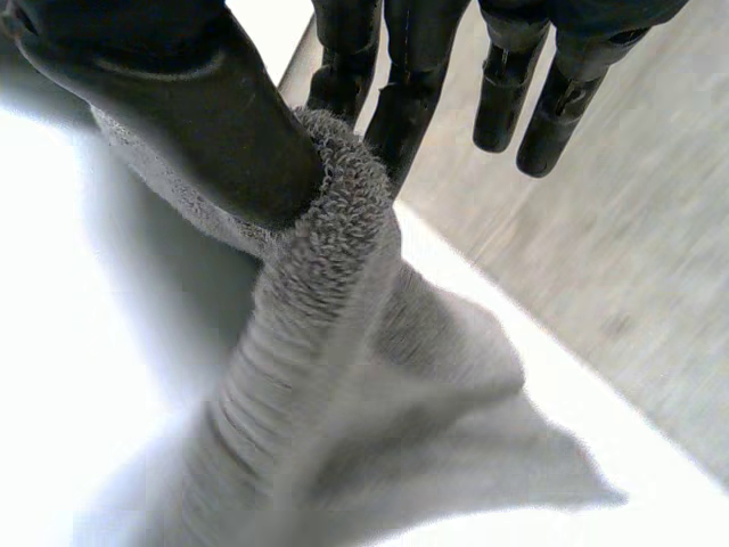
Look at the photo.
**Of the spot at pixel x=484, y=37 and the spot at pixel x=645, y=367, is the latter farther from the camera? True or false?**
False

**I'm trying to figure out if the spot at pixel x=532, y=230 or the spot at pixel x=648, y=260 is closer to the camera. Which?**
The spot at pixel x=648, y=260

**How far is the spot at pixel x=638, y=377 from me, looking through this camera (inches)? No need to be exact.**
About 22 in

